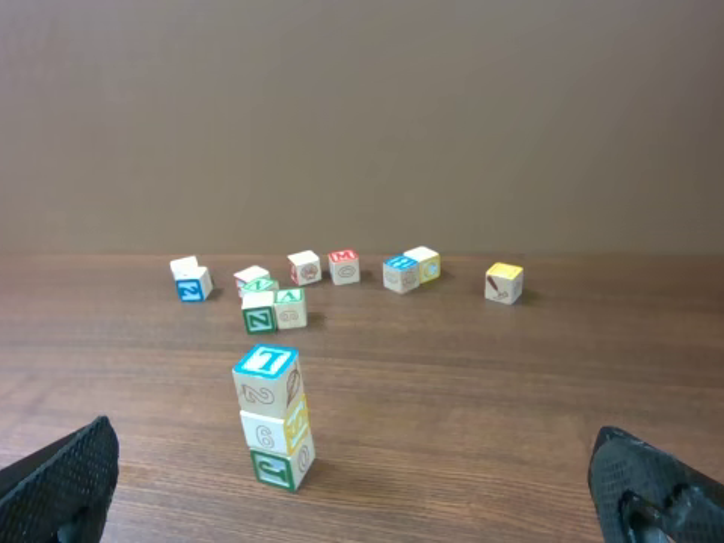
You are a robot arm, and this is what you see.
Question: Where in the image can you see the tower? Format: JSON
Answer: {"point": [272, 420]}

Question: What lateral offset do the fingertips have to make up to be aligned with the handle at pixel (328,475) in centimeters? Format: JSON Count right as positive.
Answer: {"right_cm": null}

